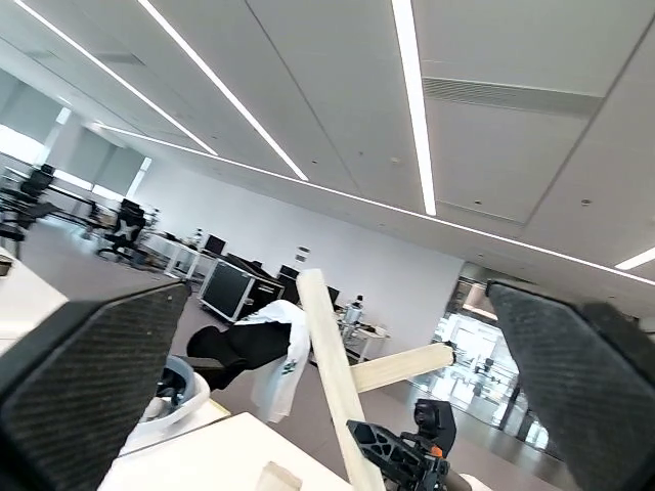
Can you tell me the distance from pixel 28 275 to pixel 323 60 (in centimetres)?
235.4

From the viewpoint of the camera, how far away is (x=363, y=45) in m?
2.160

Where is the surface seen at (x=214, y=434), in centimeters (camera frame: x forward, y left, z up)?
(68.5, 26.4, -36.6)

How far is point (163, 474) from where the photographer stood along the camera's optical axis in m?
0.520

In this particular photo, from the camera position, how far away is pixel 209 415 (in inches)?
29.34

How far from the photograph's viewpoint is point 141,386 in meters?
0.070

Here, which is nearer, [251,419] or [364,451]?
[364,451]

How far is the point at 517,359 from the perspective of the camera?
7.7 cm

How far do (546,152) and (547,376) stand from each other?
297.0cm

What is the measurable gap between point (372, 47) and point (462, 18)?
2.052 ft

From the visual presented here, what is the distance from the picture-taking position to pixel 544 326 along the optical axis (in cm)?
6.6

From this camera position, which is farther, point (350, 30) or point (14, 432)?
point (350, 30)

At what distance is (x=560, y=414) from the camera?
62 millimetres

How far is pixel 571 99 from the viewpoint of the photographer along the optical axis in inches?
75.65

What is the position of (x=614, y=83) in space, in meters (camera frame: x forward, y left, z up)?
(1.709, -1.567, 1.035)

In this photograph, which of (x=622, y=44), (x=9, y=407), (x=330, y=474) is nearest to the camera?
(x=9, y=407)

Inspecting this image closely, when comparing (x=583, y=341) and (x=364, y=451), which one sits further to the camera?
(x=364, y=451)

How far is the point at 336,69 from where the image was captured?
8.115 feet

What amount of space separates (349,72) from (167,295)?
2827 millimetres

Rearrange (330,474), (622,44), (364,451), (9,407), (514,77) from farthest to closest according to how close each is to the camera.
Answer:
(514,77) > (622,44) > (330,474) > (364,451) > (9,407)

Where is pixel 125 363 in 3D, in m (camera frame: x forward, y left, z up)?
(0.064, 0.043, -0.020)

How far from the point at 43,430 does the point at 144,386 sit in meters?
0.026

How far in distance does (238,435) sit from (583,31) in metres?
2.324
